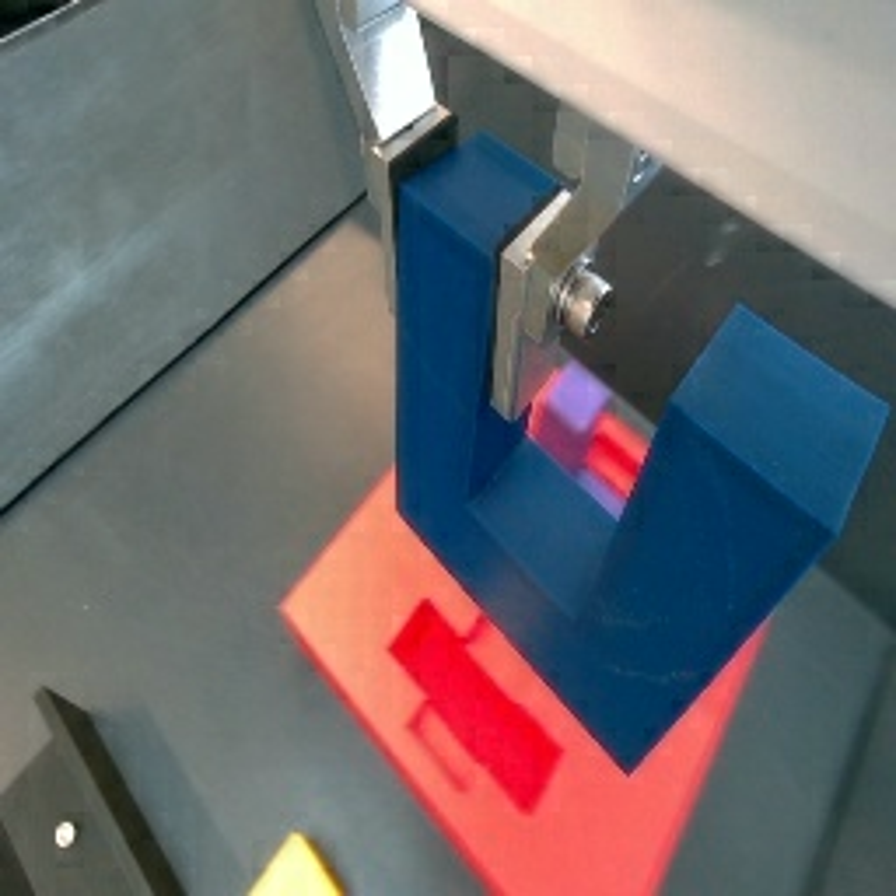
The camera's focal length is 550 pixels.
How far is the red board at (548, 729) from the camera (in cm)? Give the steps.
True size ≈ 24.7 cm
Opposite edges: (285, 615), (696, 793)
Apparent size = √((696 − 285)² + (793 − 615)²) = 448 px
Distance from the camera = focal length × true size / apparent size = 550 × 24.7 / 448 = 30.3 cm
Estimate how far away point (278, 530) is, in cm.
41.6
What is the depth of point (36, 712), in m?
0.359
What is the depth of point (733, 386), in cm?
9.9
